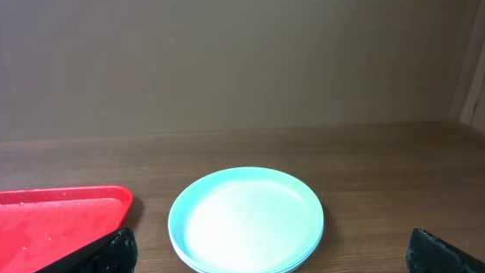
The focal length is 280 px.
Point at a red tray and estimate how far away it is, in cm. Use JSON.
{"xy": [50, 220], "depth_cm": 36.4}
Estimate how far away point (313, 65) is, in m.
0.577
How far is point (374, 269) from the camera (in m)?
0.298
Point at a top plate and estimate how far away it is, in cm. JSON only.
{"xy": [245, 216], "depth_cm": 35.8}
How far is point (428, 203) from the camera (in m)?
0.393
